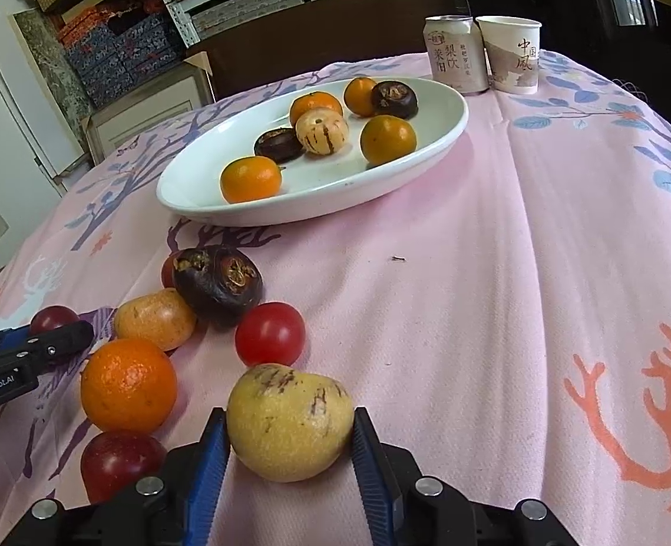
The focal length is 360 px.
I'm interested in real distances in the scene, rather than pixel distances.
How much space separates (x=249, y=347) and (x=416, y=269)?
0.292 feet

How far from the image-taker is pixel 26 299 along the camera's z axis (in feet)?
0.929

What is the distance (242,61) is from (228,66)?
0.180 ft

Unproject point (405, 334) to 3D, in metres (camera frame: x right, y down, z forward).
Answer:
(0.030, 0.025, 0.151)

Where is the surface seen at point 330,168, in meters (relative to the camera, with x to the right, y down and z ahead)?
(-0.002, -0.078, 0.265)

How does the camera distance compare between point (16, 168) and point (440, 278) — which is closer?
point (440, 278)

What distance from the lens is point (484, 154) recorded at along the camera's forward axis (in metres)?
0.244

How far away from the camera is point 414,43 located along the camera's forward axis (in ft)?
3.131

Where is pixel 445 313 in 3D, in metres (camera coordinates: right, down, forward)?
(0.048, 0.017, 0.153)

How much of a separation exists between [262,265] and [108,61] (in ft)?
5.207

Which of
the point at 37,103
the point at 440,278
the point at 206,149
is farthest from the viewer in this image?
the point at 37,103

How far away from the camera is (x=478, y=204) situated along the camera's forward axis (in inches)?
8.05

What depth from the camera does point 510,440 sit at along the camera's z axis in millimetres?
105

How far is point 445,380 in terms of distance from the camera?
130 millimetres

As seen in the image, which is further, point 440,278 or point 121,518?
point 440,278

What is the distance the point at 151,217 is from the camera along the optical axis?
1.014 feet

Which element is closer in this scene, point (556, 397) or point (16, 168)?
point (556, 397)

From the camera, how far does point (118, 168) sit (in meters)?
0.513

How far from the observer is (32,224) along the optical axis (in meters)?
1.049

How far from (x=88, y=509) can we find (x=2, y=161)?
1.547 meters

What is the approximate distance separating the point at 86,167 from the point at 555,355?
1.760 m

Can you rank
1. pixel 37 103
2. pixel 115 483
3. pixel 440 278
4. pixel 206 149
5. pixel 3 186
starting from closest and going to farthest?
pixel 115 483, pixel 440 278, pixel 206 149, pixel 3 186, pixel 37 103

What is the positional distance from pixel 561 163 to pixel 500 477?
8.34 inches
